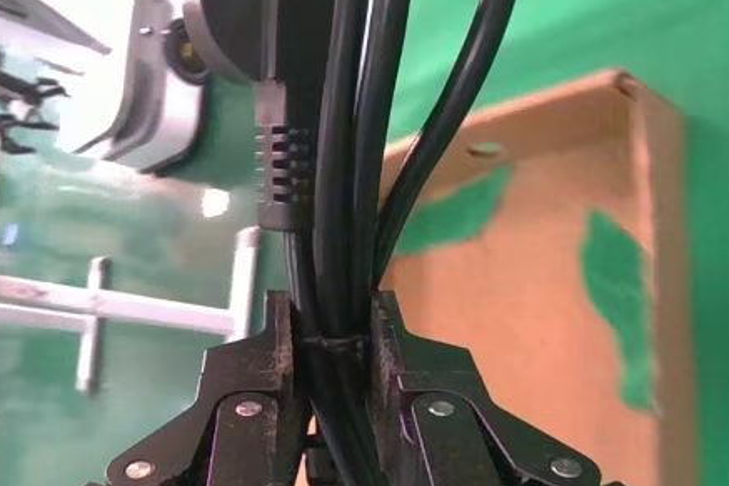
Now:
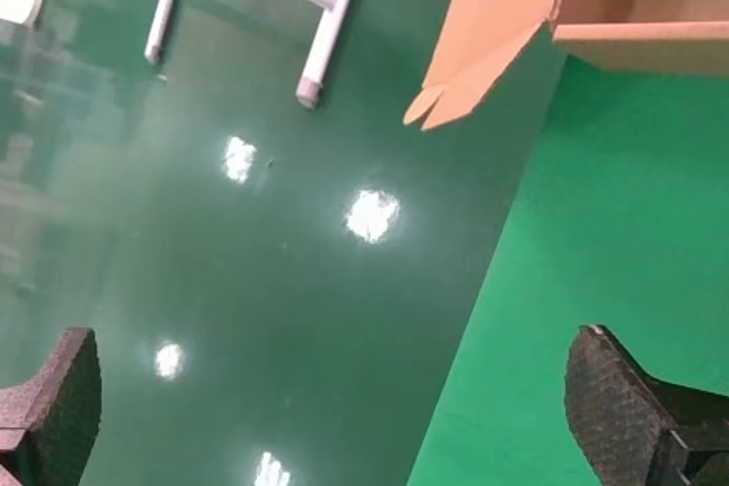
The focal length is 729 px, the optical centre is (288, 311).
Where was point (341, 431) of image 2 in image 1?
out of view
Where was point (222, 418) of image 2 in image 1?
out of view
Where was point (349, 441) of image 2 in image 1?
out of view
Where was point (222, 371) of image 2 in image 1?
out of view
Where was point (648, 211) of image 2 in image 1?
out of view
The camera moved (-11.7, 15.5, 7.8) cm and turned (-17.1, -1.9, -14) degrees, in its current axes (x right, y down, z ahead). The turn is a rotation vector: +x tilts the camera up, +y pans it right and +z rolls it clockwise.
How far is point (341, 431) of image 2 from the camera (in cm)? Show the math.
Same point in image 1: out of view, so can't triangulate
Depth: about 167.1 cm
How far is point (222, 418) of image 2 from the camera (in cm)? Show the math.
Same point in image 1: out of view, so can't triangulate
Depth: about 201.4 cm
